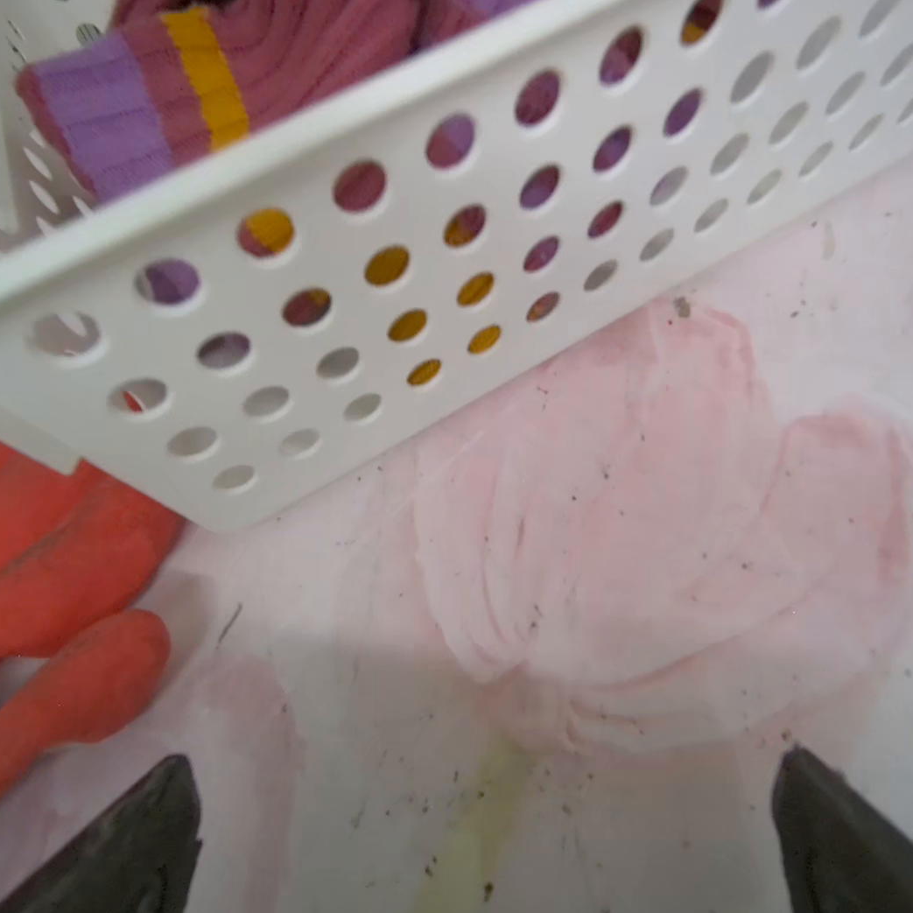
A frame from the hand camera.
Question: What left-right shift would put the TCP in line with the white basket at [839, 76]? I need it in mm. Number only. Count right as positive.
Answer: 71

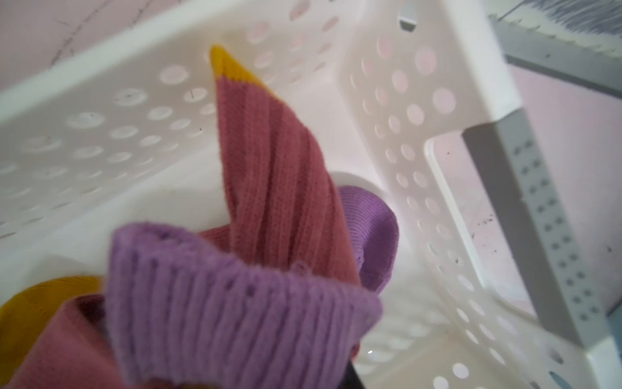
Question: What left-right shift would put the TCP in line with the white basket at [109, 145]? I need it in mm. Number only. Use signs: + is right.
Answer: -77

